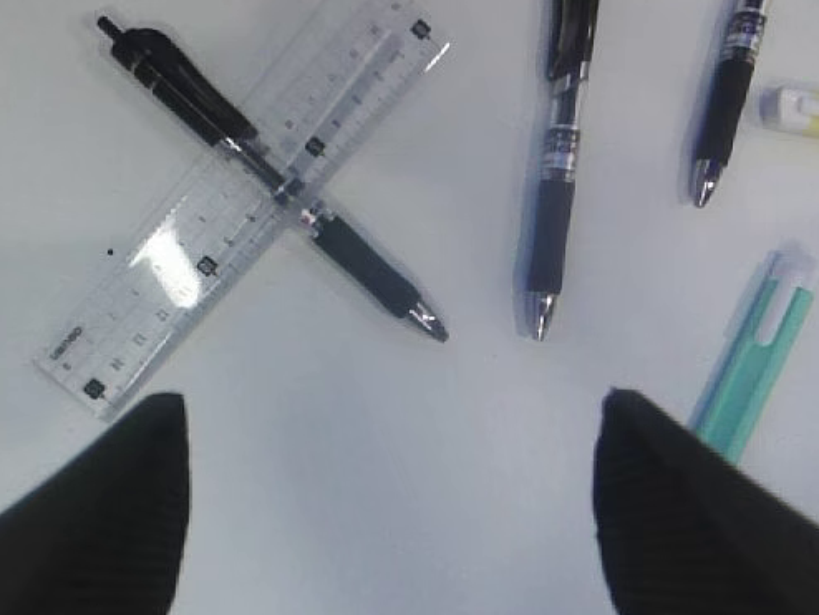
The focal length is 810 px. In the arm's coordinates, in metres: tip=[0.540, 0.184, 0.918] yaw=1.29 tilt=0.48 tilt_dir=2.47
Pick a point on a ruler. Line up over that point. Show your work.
Ruler: pixel (353, 62)
Where the gripper would land: (300, 365)
Error right in the image ≈ 0.015 m
Error up in the image ≈ 0.099 m
Image right, in the arm's axes = (cos(yaw), sin(yaw)) = (cos(1.29), sin(1.29)) = (0.277, 0.961)
Image up, in the arm's axes = (-sin(yaw), cos(yaw)) = (-0.961, 0.277)
Move = error right × image right + error up × image up = 0.015 × (0.277, 0.961) + 0.099 × (-0.961, 0.277) = (-0.091, 0.042) m
Target = tip + move = (0.540, 0.184) + (-0.091, 0.042) = (0.449, 0.226) m
Length of the move = √((-0.091)² + 0.042²) = 0.100 m
Lined up already (within 0.02 m)? 0.100 ≥ 0.02, so no
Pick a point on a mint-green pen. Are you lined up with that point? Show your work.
Mint-green pen: pixel (733, 403)
Where the gripper would land: (300, 365)
Error right in the image ≈ 0.148 m
Error up in the image ≈ -0.012 m
Image right, in the arm's axes = (cos(yaw), sin(yaw)) = (cos(1.29), sin(1.29)) = (0.277, 0.961)
Image up, in the arm's axes = (-sin(yaw), cos(yaw)) = (-0.961, 0.277)
Move = error right × image right + error up × image up = 0.148 × (0.277, 0.961) + (-0.012) × (-0.961, 0.277) = (0.053, 0.139) m
Target = tip + move = (0.540, 0.184) + (0.053, 0.139) = (0.593, 0.323) m
Length of the move = √(0.053² + 0.139²) = 0.149 m
Lined up (within 0.02 m)? 0.149 ≥ 0.02, so no
